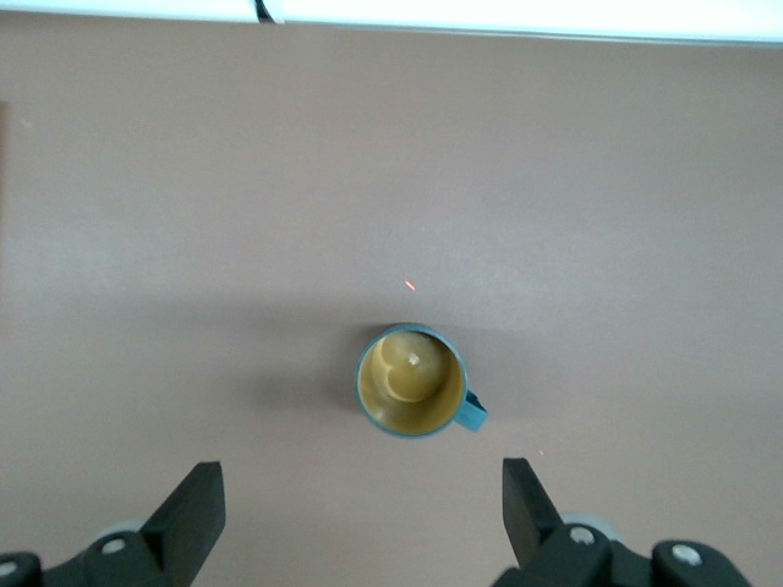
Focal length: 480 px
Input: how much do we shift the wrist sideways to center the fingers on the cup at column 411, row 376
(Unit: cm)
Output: Approximately 2.9 cm right.
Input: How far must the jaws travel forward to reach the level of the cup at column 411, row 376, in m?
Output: Still 0.261 m.
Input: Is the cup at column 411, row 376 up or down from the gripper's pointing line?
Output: Shift down.
